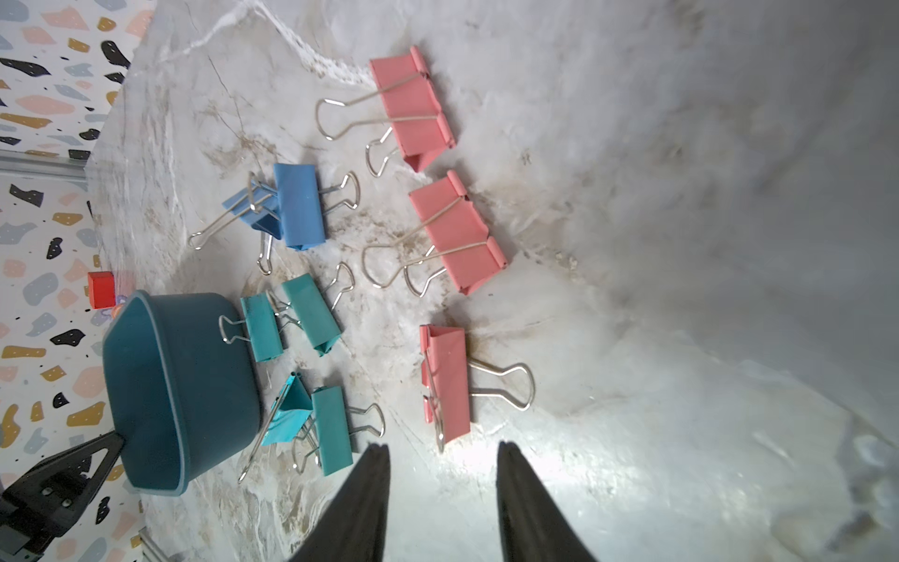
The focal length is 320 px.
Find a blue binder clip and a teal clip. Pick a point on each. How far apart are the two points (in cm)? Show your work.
Blue binder clip: at (295, 176), depth ~ 20.7 cm
Teal clip: at (263, 340), depth ~ 25.4 cm
Gap in the image plane ~ 11.9 cm
Depth gap = 25.4 - 20.7 = 4.7 cm
Straight-line distance = sqrt(gap in the image plane**2 + depth gap**2) = sqrt(11.9**2 + 4.7**2) = 12.8 cm
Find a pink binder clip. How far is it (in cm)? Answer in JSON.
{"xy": [419, 127], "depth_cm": 15.1}
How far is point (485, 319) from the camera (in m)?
0.156
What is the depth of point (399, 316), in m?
0.188
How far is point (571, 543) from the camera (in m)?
0.060
